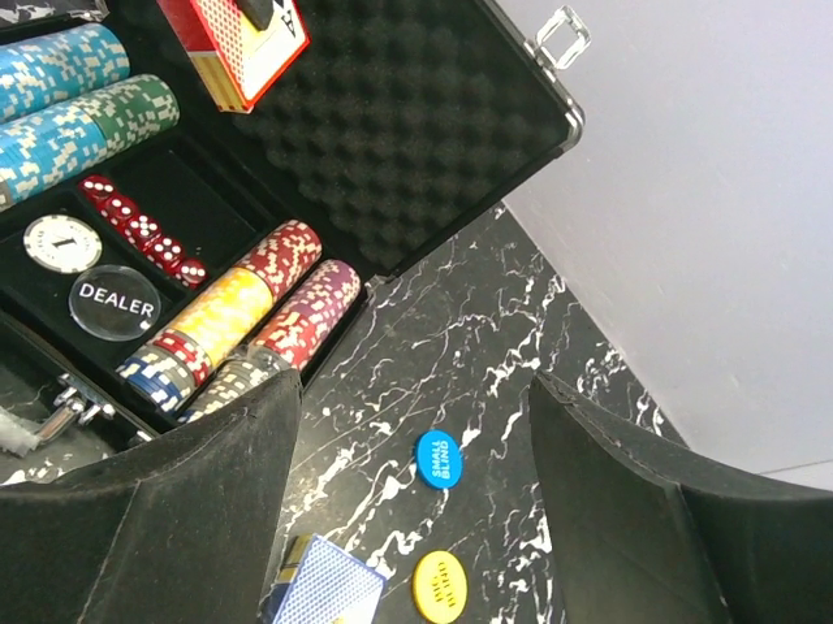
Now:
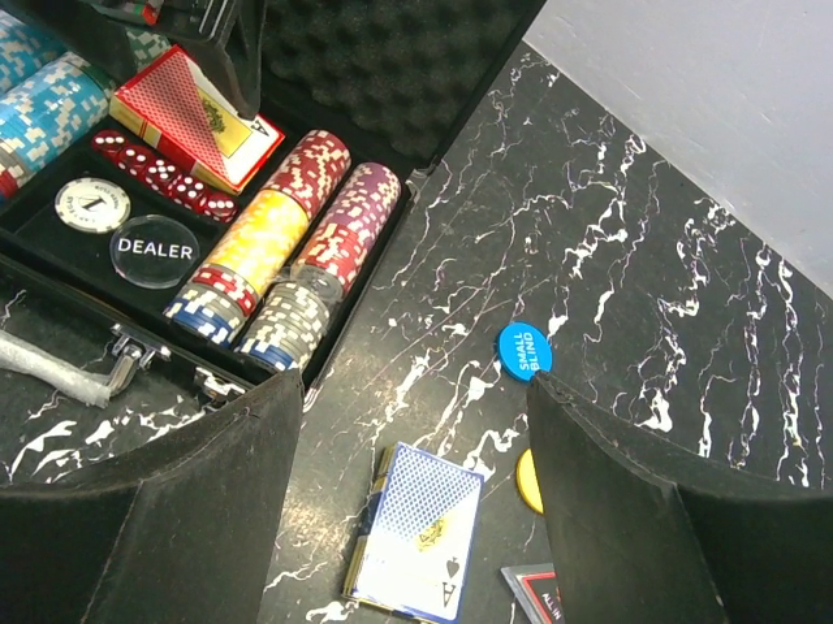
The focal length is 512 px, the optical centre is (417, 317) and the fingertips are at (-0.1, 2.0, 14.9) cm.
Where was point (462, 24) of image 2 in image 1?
[447, 175]
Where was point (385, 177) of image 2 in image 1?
[350, 278]
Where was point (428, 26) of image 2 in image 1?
[418, 168]
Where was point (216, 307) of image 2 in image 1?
[173, 375]
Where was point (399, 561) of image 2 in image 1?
out of view
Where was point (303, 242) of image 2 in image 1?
[263, 323]
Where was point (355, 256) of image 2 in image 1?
[310, 347]
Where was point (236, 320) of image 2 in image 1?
[187, 390]
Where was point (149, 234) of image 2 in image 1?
[113, 284]
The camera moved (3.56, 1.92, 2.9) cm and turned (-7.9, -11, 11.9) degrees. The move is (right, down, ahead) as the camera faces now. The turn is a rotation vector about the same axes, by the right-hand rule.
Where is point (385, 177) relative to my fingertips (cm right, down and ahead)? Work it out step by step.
Same point in image 1: (350, 278)
Lens distortion: small
With the camera's turn undone = (350, 278) rotated by (7.9, 11, -11.9) degrees = (434, 211)
Shift in x = 434 − 385 = 49 px
Pixels from centre = 434 − 417 = 17 px
Depth = (focal length × move right − pixels from centre × move ahead) ÷ shift = (512 × 3.56 − 17 × 2.9) ÷ 49 = (1822.72 − 49.3) ÷ 49 = 1773.42 ÷ 49 = 36.2 cm
Right of the camera = (x − centre x) × depth ÷ focal length = (385 − 417) × 36.2 ÷ 512 = -2.3 cm
Down from the camera = (y − centre y) × depth ÷ focal length = (177 − 317) × 36.2 ÷ 512 = -9.9 cm
Offset = (right, down, depth) − fingertips = (-2.3, -9.9, 36.2) − (-0.1, 2.0, 14.9) = (-2.2, -11.9, 21.3) cm
Would closing now pinch that exact spot? no
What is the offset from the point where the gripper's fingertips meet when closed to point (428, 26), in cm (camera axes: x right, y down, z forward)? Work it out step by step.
Same point in image 1: (418, 168)
Lens distortion: small
With the camera's turn undone = (418, 168) rotated by (7.9, 11, -11.9) degrees = (479, 78)
Shift in y = 78 − 26 = 52 px
Pixels from centre = 78 − 317 = -239 px
Depth = (focal length × move down − pixels from centre × move ahead) ÷ shift = (512 × 1.92 − (-239) × 2.9) ÷ 52 = (983.04 − (-693.1)) ÷ 52 = 1676.14 ÷ 52 = 32.2 cm
Right of the camera = (x − centre x) × depth ÷ focal length = (428 − 417) × 32.2 ÷ 512 = 0.7 cm
Down from the camera = (y − centre y) × depth ÷ focal length = (26 − 317) × 32.2 ÷ 512 = -18.3 cm
Offset = (right, down, depth) − fingertips = (0.7, -18.3, 32.2) − (-0.1, 2.0, 14.9) = (0.8, -20.3, 17.3) cm
Would closing now pinch that exact spot? no
